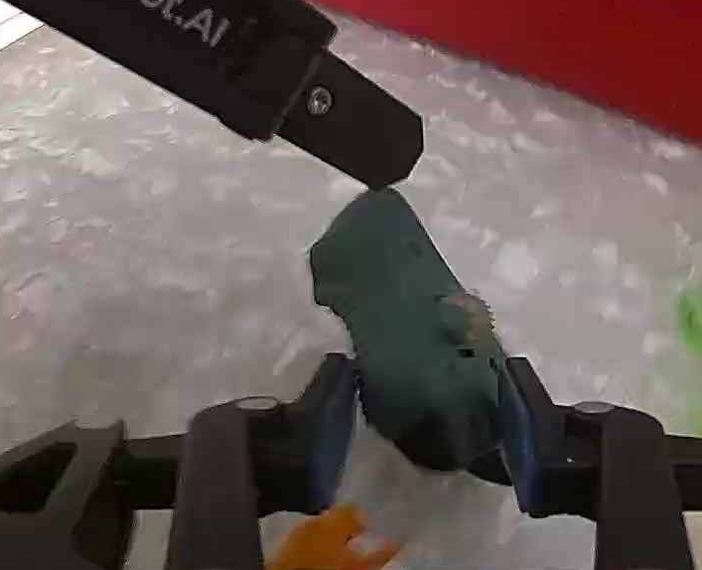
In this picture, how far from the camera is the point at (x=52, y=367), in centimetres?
19.4
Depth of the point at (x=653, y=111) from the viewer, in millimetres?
277
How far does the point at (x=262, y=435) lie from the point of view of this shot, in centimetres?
9.4
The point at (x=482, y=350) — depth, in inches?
5.1
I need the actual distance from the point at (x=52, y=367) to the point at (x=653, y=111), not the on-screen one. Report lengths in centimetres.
24.0
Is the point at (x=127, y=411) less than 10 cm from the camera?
no
